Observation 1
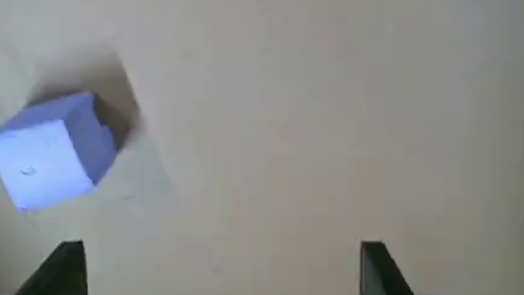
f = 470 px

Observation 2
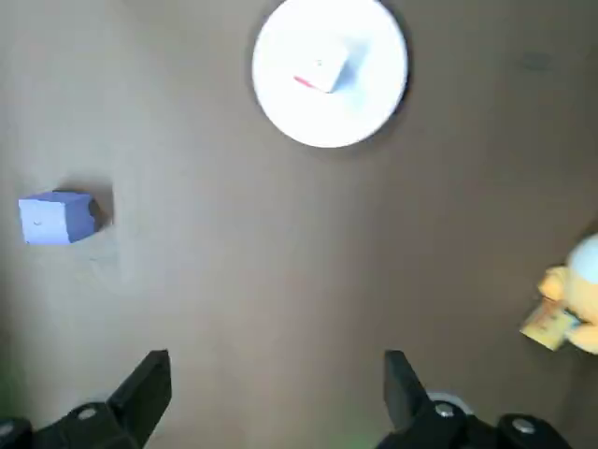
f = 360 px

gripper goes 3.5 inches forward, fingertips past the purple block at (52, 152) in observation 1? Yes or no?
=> No.
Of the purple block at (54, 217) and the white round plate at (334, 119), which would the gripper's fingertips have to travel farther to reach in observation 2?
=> The purple block.
